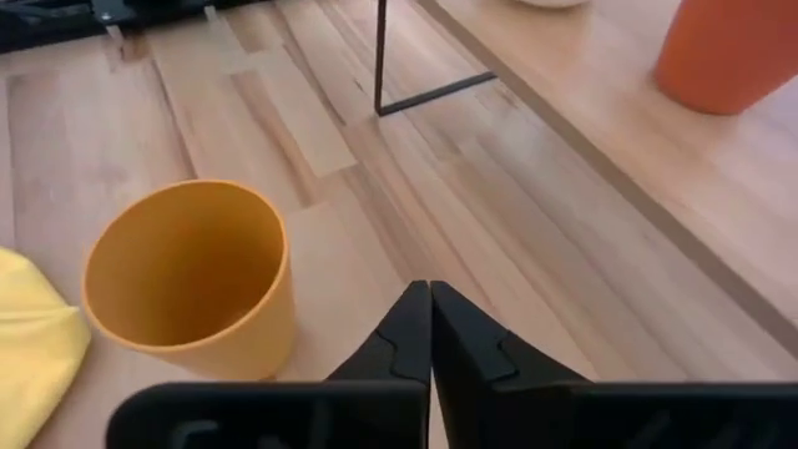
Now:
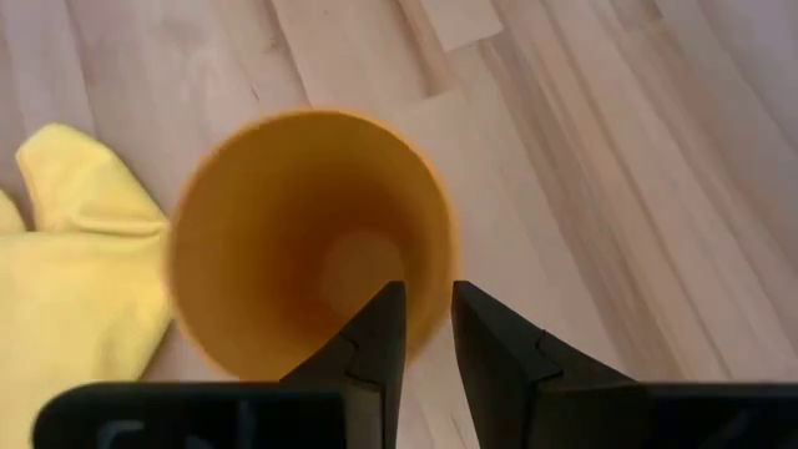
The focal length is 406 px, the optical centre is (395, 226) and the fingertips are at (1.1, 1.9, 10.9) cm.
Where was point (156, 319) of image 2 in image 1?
[44, 396]
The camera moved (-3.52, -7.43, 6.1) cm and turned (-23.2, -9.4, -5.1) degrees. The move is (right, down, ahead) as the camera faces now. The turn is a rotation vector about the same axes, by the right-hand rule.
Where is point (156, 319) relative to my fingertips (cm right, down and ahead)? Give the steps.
In image 1: (44, 396)
Lens distortion: small
Without the rotation = (44, 396) rotated by (23.2, 9.4, 5.1) degrees = (159, 191)
Shift in y = 191 - 319 = -128 px
Pixels from centre = 191 - 226 = -35 px
Depth = (focal length * move down - pixels from centre * move ahead) / shift = (406 * (-7.43) - (-35) * 6.1) / (-128) = (-3016.58 - (-213.5)) / (-128) = -2803.08 / (-128) = 21.9 cm
Right of the camera ~ -13.0 cm
Down from the camera ~ 5.1 cm
From the fingertips = (right, down, depth) - fingertips = (-13.0, 5.1, 21.9) - (1.1, 1.9, 10.9) = (-14.1, 3.2, 11.0) cm
Between the fingers? no
